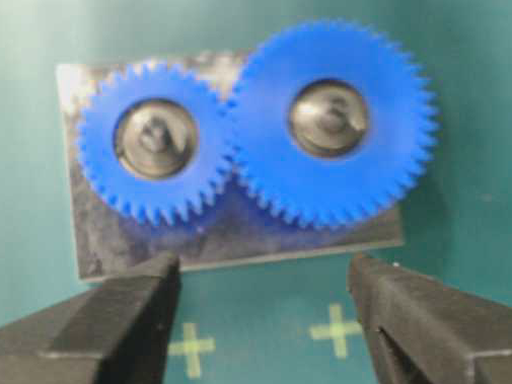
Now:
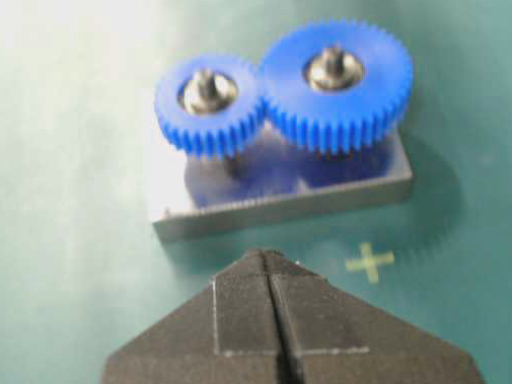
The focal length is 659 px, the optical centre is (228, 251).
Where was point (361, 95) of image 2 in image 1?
[363, 167]
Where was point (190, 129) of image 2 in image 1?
[133, 201]
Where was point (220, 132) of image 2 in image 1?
[174, 208]
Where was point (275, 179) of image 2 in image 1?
[236, 229]
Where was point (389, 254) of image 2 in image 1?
[362, 323]
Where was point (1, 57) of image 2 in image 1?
out of view
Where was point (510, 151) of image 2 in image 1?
out of view
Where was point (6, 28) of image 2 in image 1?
out of view
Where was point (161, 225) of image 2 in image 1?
[93, 279]
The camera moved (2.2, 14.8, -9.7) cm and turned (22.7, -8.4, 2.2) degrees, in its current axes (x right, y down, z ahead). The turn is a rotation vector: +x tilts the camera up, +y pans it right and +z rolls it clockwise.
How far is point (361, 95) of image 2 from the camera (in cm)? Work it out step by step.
Match in image 1: (363, 167)
Lens distortion: small
With the camera's turn undone = (363, 167) rotated by (-22.7, 8.4, -2.2) degrees = (476, 428)
Disparity in y = 428 - 95 = 333 px
Pixels from centre = 428 - 251 = 177 px
Depth = (focal length * move down - pixels from centre * move ahead) / disparity = (659 * 14.8 - 177 * (-9.7)) / 333 = (9753.2 - (-1716.9)) / 333 = 11470.1 / 333 = 34.4 cm
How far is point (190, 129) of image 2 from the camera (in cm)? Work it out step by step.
Match in image 1: (133, 201)
Lens distortion: small
With the camera's turn undone = (133, 201) rotated by (-22.7, 8.4, -2.2) degrees = (232, 471)
Disparity in y = 471 - 129 = 342 px
Pixels from centre = 471 - 251 = 220 px
Depth = (focal length * move down - pixels from centre * move ahead) / disparity = (659 * 14.8 - 220 * (-9.7)) / 342 = (9753.2 - (-2134)) / 342 = 11887.2 / 342 = 34.8 cm
